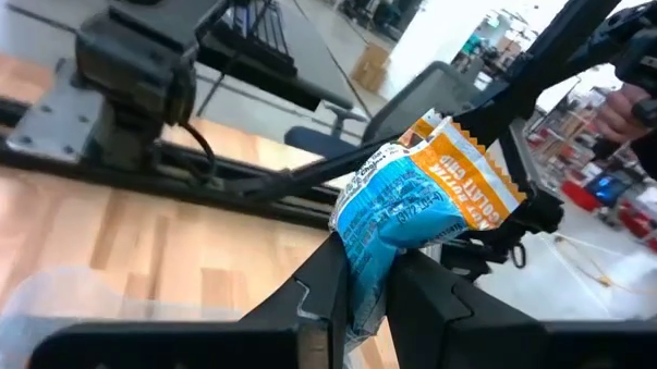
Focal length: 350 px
- measured depth of the surface at (116,118) (m): 0.3
- measured depth of the surface at (513,25) (m): 4.0
- camera-to-surface at (254,85) distance (m): 0.7
- the surface at (417,65) range from camera (m): 3.9
- proximity winner the surface at (521,134) vs the granola bar at (415,200): granola bar at (415,200)
- est. distance the surface at (575,189) to the granola bar at (415,200) (m): 5.2
- camera-to-surface at (391,56) distance (m): 4.0
